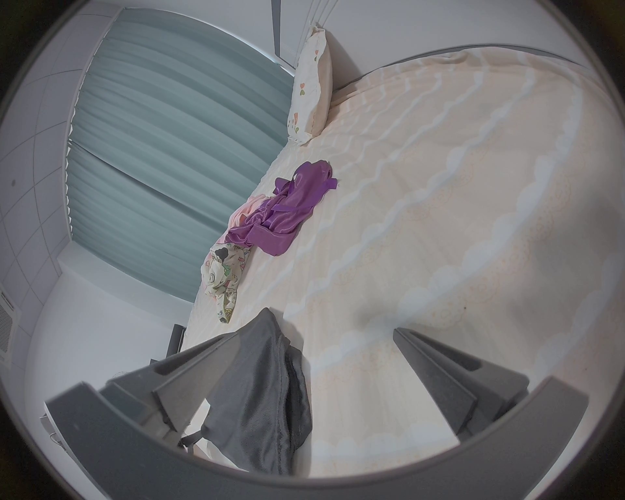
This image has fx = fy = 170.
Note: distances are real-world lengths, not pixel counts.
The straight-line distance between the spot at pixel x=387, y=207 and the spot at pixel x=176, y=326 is 314.4 cm.
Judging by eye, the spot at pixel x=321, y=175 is 27.6 cm from the camera.
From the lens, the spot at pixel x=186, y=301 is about 240.1 cm away.
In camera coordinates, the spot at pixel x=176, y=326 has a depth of 205.5 cm.
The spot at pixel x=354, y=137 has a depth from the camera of 29.1 cm.
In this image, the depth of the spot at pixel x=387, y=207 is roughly 15.8 cm.
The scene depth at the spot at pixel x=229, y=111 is 104.5 cm.
